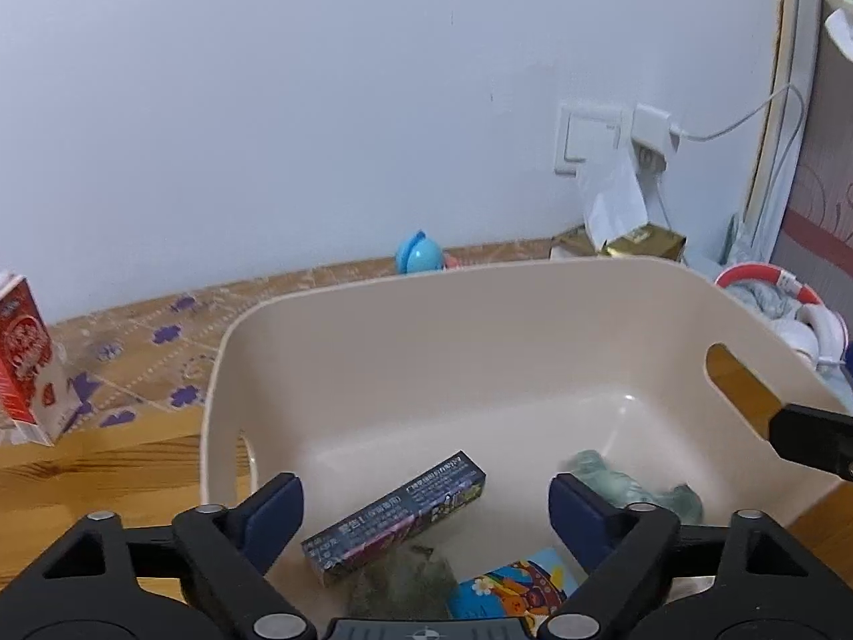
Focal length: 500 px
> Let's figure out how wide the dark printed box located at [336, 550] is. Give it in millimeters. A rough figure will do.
27 millimeters
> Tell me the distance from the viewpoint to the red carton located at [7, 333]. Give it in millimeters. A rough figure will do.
263 millimeters
